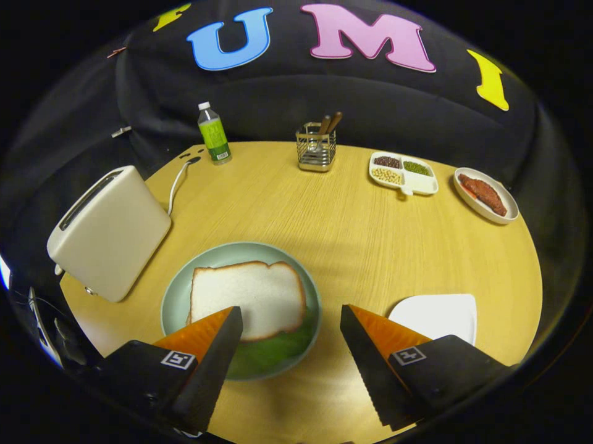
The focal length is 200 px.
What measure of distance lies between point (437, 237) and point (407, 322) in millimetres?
177

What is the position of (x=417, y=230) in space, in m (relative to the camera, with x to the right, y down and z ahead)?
(0.200, 0.014, 0.292)

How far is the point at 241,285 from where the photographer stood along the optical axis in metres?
0.224

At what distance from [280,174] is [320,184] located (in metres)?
0.104

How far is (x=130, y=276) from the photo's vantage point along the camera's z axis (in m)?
0.230

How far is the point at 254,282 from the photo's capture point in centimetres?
22.8

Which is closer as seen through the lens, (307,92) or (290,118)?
(307,92)

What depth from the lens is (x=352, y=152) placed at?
0.517 meters

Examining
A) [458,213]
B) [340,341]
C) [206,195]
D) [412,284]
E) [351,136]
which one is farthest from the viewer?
[351,136]

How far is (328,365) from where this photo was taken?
0.524 ft

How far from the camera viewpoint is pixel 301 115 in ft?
1.753

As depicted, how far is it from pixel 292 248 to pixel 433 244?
225 millimetres

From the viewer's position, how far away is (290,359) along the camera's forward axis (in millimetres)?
158

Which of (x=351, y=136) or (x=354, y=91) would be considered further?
(x=351, y=136)

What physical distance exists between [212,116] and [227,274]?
442mm

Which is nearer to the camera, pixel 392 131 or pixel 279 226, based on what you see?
pixel 279 226

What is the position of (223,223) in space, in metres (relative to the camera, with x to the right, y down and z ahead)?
(-0.126, 0.002, 0.337)

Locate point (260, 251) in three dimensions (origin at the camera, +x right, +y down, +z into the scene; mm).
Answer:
(-46, 45, 258)

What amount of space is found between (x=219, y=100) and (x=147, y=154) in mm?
495

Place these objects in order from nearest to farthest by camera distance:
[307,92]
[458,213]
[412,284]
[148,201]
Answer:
[412,284]
[148,201]
[458,213]
[307,92]

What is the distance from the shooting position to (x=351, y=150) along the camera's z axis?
0.529 m

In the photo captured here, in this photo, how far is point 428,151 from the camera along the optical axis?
0.497 m

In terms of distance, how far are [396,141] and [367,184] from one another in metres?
0.269
